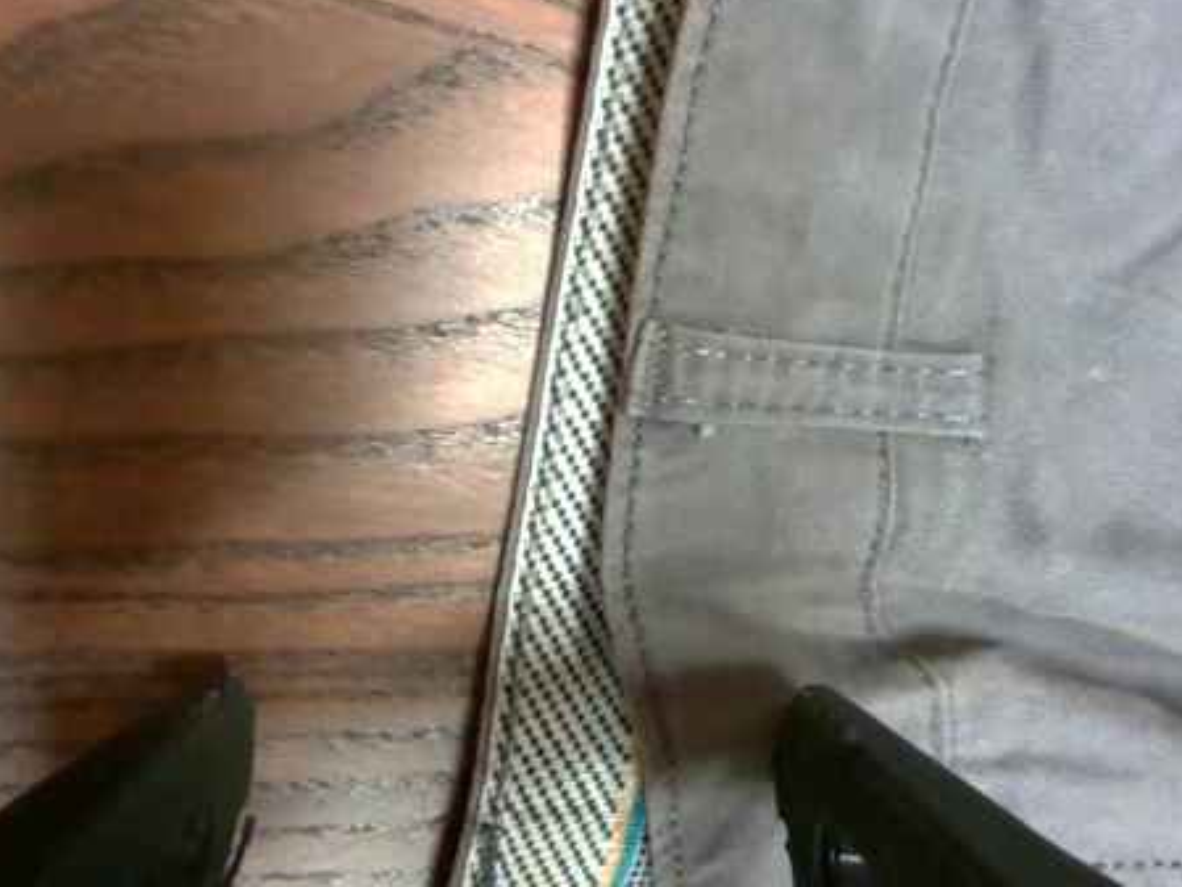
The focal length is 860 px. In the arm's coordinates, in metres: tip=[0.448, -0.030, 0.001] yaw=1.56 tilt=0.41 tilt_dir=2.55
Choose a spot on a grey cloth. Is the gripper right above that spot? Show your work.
Grey cloth: at (1006, 172)
Spot straight below the gripper: (492, 678)
Gap right in the image ≈ 0.070 m
Gap up in the image ≈ 0.065 m
Image right, in the arm's axes = (cos(yaw), sin(yaw)) = (cos(1.56), sin(1.56)) = (0.011, 1.000)
Image up, in the arm's axes = (-sin(yaw), cos(yaw)) = (-1.000, 0.011)
Move = gap right * image right + gap up * image up = 0.070 * (0.011, 1.000) + 0.065 * (-1.000, 0.011) = (-0.064, 0.071) m
Goal = tip + move = (0.448, -0.030) + (-0.064, 0.071) = (0.384, 0.041) m
Length of the move = sqrt((-0.064)^2 + 0.071^2) = 0.096 m
Lined up (within 0.02 m)? 0.096 >= 0.02, so no
